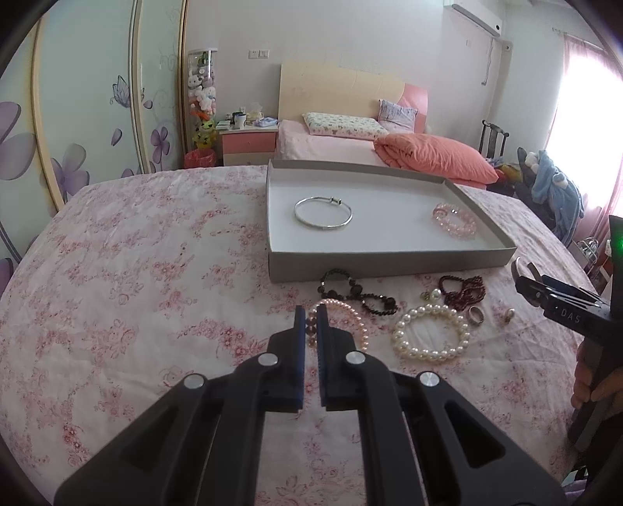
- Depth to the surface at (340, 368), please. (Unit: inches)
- 3 in
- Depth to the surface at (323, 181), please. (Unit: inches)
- 14 in
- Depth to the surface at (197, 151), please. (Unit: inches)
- 68 in
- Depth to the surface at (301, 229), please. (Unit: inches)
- 10 in
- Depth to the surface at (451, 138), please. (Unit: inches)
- 90 in
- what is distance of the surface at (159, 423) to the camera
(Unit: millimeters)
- 41 mm
